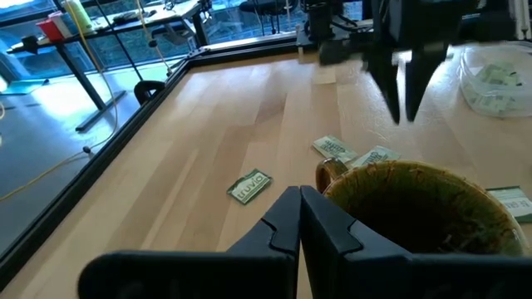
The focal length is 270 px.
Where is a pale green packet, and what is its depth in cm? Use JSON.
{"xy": [250, 185], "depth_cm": 35.5}
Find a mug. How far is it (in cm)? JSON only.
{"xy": [418, 203], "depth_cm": 18.1}
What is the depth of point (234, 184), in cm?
36.3
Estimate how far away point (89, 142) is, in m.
2.573
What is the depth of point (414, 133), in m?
0.371
